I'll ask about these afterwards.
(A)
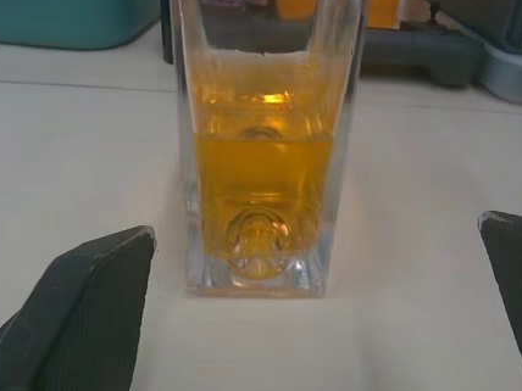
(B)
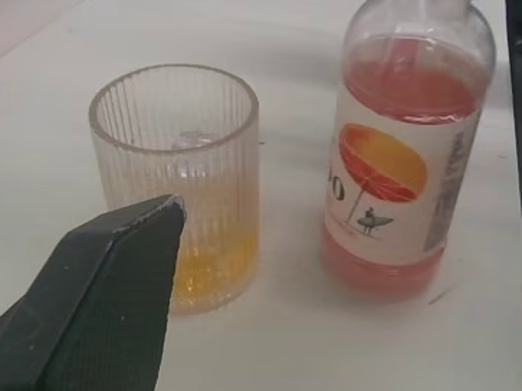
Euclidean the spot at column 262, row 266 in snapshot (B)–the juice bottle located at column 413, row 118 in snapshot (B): 0.120 m.
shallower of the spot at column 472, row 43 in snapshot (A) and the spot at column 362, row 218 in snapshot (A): The spot at column 362, row 218 in snapshot (A).
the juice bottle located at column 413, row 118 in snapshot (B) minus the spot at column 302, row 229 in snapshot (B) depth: -0.104 m.
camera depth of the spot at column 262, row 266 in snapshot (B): 0.290 m.
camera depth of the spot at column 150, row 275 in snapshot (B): 0.085 m.
